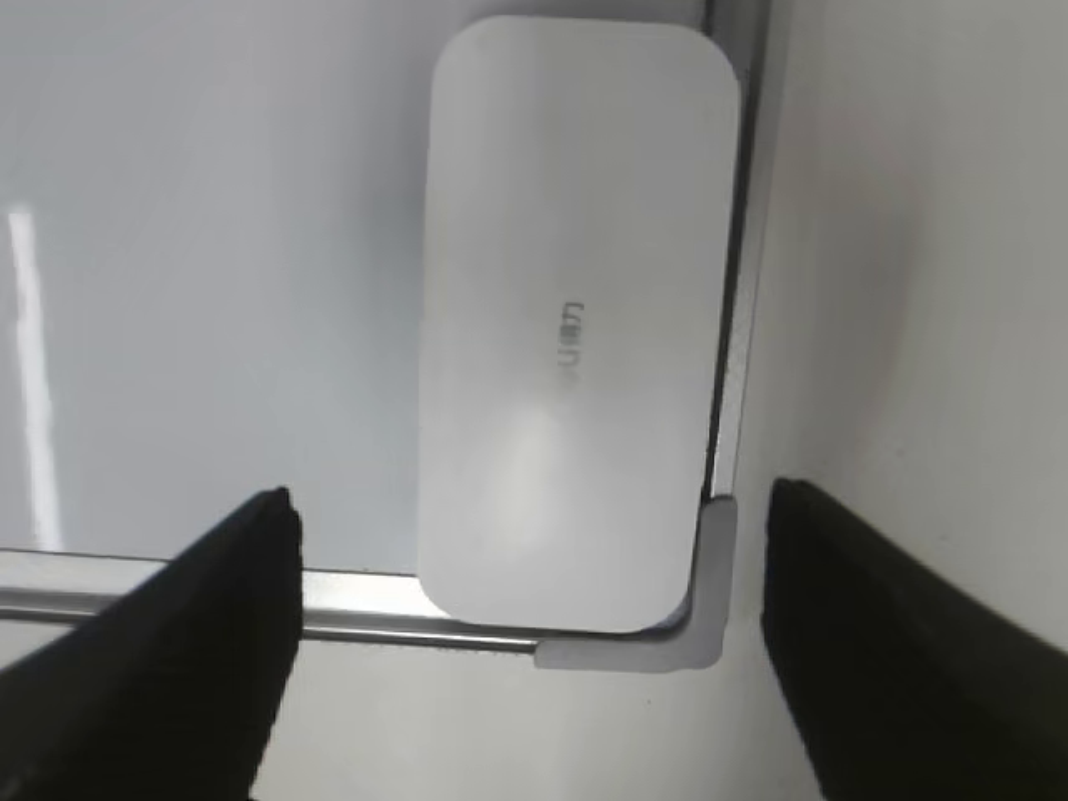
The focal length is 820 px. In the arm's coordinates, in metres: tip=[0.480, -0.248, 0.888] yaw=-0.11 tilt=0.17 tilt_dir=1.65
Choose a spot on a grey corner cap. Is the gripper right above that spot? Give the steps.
Grey corner cap: pixel (688, 646)
Where the gripper would land: (533, 401)
Offset right in the picture ≈ 0.042 m
Offset up in the picture ≈ -0.071 m
Picture right, in the arm's axes = (cos(yaw), sin(yaw)) = (cos(-0.11), sin(-0.11)) = (0.994, -0.110)
Picture up, in the arm's axes = (-sin(yaw), cos(yaw)) = (0.110, 0.994)
Move = offset right × picture right + offset up × picture up = 0.042 × (0.994, -0.110) + (-0.071) × (0.110, 0.994) = (0.034, -0.075) m
New position = tip + move = (0.480, -0.248) + (0.034, -0.075) = (0.514, -0.323) m
Distance to move = √(0.034² + (-0.075)²) = 0.082 m
Lined up (within 0.02 m)? 0.082 ≥ 0.02, so no
